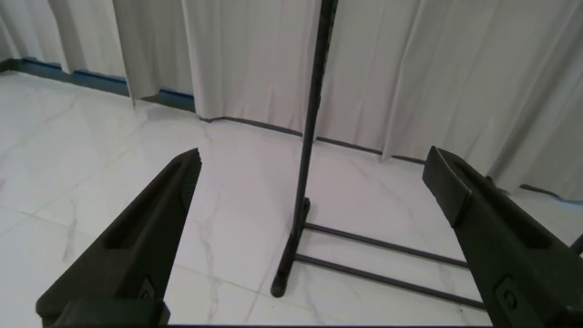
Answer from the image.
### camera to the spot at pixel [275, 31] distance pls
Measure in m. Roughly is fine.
About 1.34 m.

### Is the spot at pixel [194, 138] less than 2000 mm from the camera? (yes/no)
yes

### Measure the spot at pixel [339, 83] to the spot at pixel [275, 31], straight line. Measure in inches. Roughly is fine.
Approximately 15 in.

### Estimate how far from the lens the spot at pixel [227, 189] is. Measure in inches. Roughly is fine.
The depth is 46 in.

